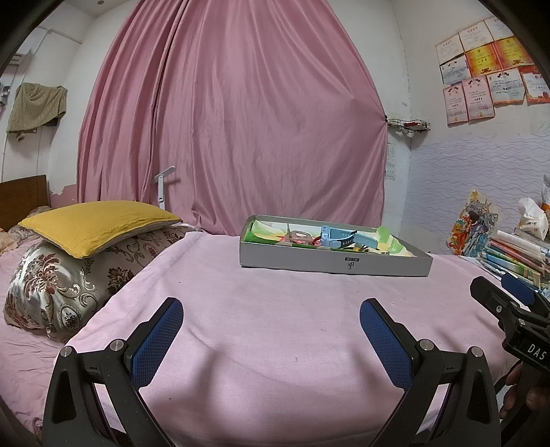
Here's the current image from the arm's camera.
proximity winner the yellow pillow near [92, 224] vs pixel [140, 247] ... the yellow pillow near [92, 224]
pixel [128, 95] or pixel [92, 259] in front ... pixel [92, 259]
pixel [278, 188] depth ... 136.2 centimeters
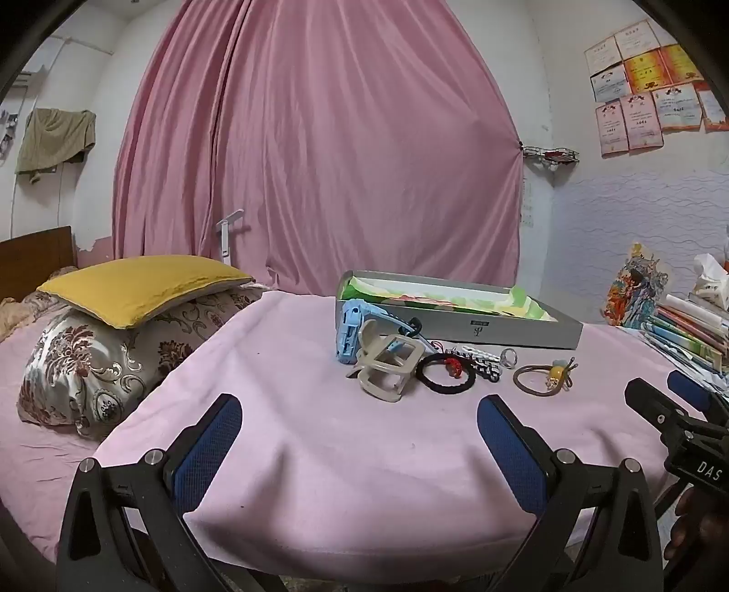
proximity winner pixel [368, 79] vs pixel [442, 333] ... pixel [442, 333]
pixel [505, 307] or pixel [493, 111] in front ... pixel [505, 307]
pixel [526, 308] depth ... 46.3 centimeters
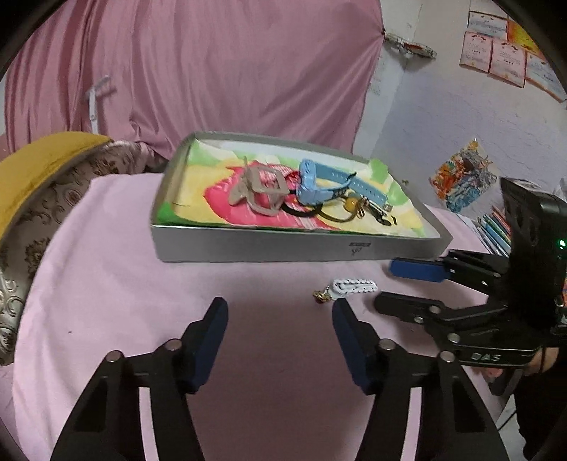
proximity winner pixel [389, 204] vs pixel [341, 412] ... pixel [341, 412]
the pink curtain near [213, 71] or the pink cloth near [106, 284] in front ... the pink cloth
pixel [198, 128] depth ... 98.8 centimeters
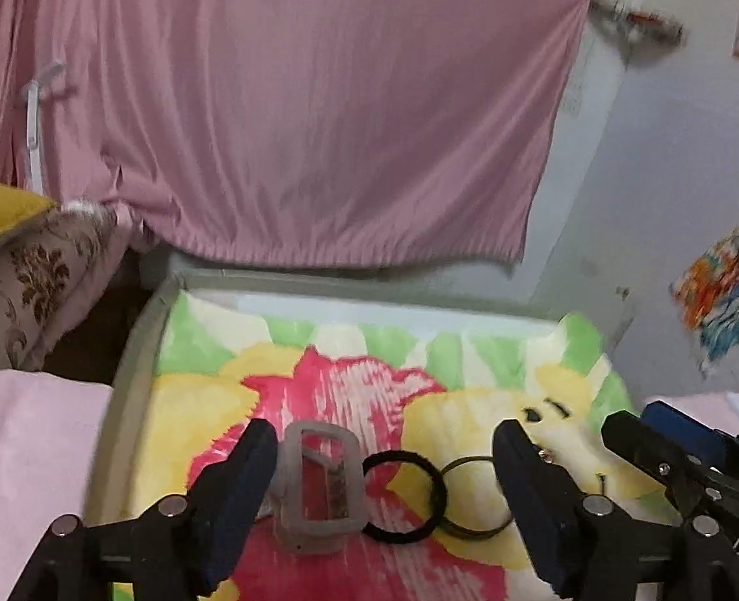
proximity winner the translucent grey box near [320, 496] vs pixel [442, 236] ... the translucent grey box near [320, 496]
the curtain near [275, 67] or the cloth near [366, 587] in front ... the cloth
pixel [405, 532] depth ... 17.2 centimeters
